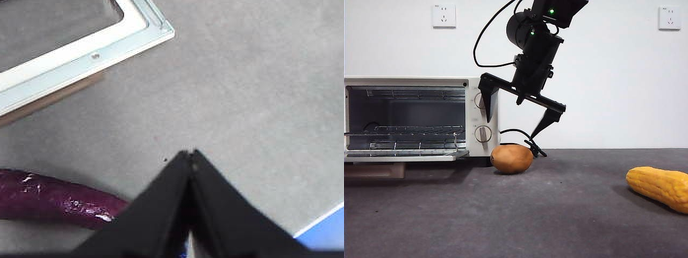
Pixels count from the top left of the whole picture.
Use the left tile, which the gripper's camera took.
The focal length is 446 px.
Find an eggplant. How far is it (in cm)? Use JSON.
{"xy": [44, 197], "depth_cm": 38.8}
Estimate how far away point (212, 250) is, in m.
0.09
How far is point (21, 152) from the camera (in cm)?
43.8
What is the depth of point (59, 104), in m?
0.47
